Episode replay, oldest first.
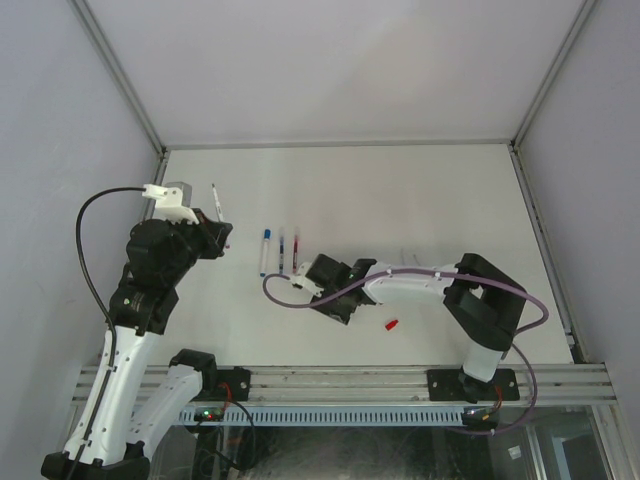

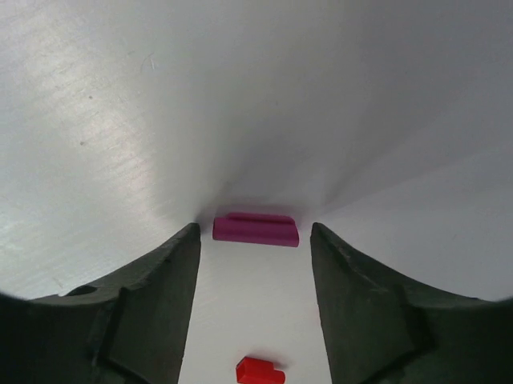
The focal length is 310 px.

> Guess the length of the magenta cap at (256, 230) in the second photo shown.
4 cm
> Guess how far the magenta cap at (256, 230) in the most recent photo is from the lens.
15 cm
